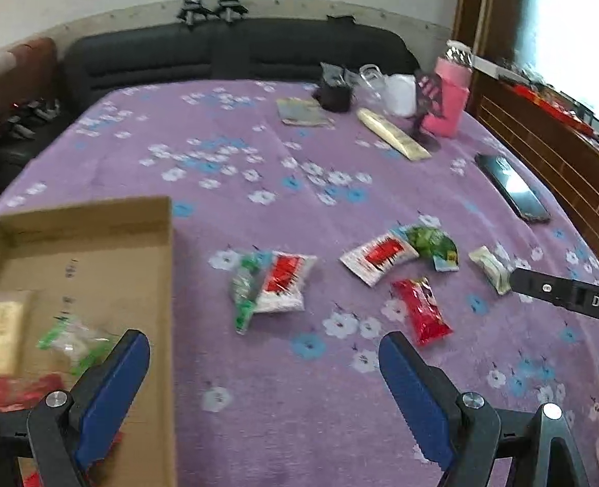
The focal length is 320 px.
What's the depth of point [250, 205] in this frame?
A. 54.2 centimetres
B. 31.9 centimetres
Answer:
B. 31.9 centimetres
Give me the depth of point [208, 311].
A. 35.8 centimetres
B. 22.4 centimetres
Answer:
B. 22.4 centimetres
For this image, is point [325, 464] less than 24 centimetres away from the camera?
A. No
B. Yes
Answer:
B. Yes
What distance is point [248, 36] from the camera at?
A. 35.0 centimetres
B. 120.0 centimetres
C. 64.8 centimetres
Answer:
B. 120.0 centimetres
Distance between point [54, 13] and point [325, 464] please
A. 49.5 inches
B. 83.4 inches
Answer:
B. 83.4 inches
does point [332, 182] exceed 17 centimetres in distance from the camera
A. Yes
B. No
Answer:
A. Yes
